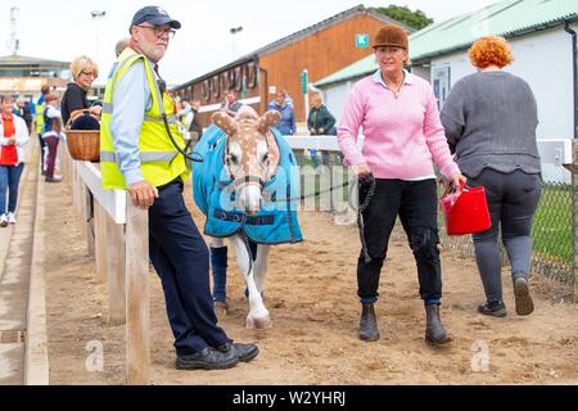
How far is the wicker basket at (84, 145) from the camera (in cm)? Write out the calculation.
Edge pixels: (66, 143), (100, 143)
Real span ≈ 25.8 cm
Span in pixels = 100 - 66 = 34 px
Focal length ≈ 890 px
Depth = focal length * real span / span in pixels = 890 * 25.8 / 34 = 675.4 cm
